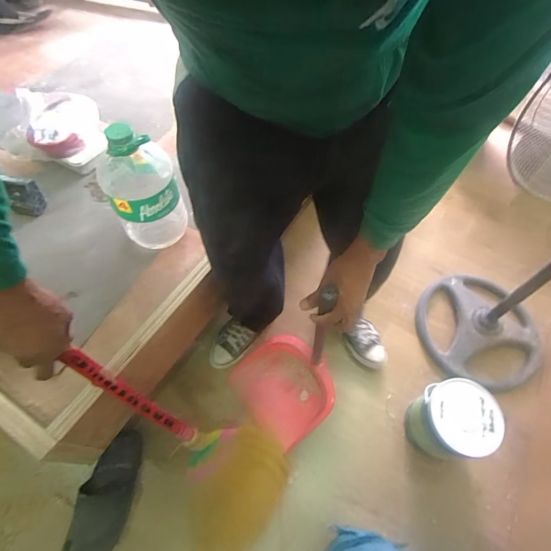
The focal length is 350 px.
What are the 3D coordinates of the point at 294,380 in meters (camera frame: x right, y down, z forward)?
(0.060, 0.318, 1.069)

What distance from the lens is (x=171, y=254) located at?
0.880 metres

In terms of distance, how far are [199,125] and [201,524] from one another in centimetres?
93.4

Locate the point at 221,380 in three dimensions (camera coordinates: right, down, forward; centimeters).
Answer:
(-16.1, 31.4, 107.6)

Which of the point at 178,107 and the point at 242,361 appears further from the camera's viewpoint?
the point at 242,361

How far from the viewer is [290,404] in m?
1.035

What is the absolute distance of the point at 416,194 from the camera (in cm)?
37.0

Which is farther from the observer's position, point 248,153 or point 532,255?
point 532,255

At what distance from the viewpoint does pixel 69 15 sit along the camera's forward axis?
1418 millimetres

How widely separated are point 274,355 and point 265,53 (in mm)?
907

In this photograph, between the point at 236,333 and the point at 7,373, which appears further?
the point at 236,333

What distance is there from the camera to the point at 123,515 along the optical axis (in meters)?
0.920

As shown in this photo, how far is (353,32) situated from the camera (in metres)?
0.297

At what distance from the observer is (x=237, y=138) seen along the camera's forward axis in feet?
1.700

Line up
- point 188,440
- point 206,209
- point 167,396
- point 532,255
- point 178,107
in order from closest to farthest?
point 178,107
point 206,209
point 188,440
point 167,396
point 532,255

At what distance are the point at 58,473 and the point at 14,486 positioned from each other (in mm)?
129

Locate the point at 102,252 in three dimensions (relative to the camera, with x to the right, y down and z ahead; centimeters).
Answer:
(-41.3, -5.7, 85.4)

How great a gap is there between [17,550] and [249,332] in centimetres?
74.4

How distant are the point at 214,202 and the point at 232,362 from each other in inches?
25.08

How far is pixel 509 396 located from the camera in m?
1.120

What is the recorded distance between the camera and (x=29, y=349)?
48.7 centimetres

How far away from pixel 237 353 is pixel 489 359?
843 mm

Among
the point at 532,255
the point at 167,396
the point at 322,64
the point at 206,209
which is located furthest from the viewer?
the point at 532,255
